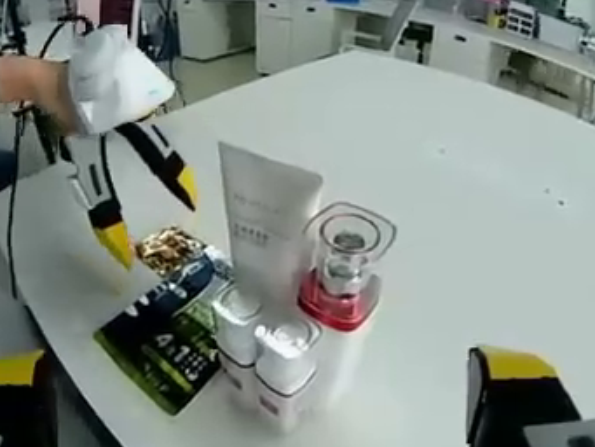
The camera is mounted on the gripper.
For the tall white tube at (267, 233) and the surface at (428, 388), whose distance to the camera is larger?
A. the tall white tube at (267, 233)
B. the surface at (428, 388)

B.

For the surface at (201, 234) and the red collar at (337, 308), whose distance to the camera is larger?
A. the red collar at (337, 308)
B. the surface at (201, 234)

B.

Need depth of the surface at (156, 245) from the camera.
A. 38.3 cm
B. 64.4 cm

A.

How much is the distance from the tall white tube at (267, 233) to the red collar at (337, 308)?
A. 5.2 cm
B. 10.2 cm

A.

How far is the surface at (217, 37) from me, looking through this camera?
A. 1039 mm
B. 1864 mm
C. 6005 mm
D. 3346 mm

D.

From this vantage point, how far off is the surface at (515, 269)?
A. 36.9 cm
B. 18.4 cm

A.

